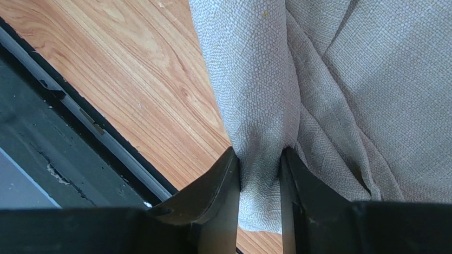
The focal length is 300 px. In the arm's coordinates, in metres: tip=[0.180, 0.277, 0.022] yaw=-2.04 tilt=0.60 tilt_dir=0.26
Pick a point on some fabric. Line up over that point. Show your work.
Fabric: at (382, 54)
Where the gripper would land: (258, 153)
Gap right in the picture ~ 0.049 m
Gap up in the picture ~ 0.053 m
Picture right, in the arm's axes = (cos(yaw), sin(yaw)) = (cos(-2.04), sin(-2.04)) = (-0.452, -0.892)
Picture up, in the arm's axes = (-sin(yaw), cos(yaw)) = (0.892, -0.452)
Move = gap right * picture right + gap up * picture up = 0.049 * (-0.452, -0.892) + 0.053 * (0.892, -0.452) = (0.025, -0.068) m
Goal = tip + move = (0.180, 0.277) + (0.025, -0.068) = (0.205, 0.209) m
Length of the move = sqrt(0.025**2 + (-0.068)**2) = 0.072 m
Lined up before the move (within 0.02 m)? 0.072 >= 0.02, so no
